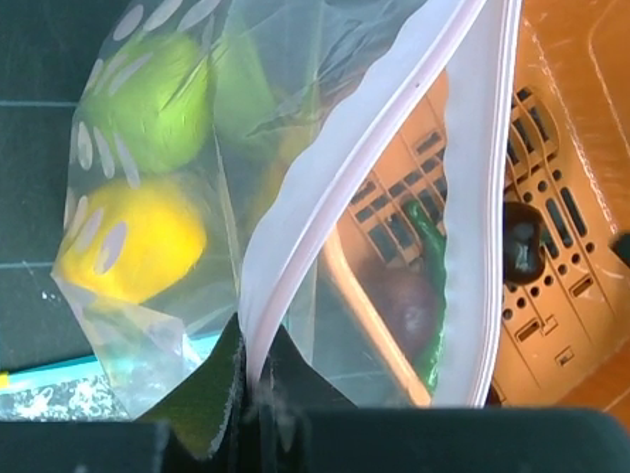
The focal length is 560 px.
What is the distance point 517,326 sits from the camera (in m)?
0.49

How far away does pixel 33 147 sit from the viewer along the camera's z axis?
1.164 ft

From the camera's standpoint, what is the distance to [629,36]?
44.7 centimetres

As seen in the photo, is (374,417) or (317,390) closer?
(374,417)

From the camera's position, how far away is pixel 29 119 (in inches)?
13.83

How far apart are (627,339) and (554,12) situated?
304mm

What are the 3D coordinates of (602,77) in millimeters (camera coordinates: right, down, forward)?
(231, -128, 471)

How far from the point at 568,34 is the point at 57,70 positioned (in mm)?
379

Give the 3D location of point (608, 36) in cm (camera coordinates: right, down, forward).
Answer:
(22.5, -15.4, 45.2)

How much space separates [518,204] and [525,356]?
13.7cm

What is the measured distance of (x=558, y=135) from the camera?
469 millimetres

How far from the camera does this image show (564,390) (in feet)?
1.70

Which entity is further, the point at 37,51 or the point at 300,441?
the point at 37,51

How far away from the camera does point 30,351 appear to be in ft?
1.23

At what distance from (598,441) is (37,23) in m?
0.39

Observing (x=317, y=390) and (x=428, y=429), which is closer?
(x=428, y=429)

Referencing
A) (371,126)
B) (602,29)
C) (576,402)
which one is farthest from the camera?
(576,402)

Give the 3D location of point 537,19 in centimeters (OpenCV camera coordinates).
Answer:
(16.7, -16.3, 43.9)

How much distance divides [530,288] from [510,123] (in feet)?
0.46

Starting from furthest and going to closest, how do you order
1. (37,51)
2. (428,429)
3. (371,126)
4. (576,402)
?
(576,402) > (37,51) > (371,126) > (428,429)

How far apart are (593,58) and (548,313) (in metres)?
0.21

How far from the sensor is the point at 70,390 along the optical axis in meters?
0.39

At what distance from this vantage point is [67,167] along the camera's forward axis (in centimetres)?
36.4
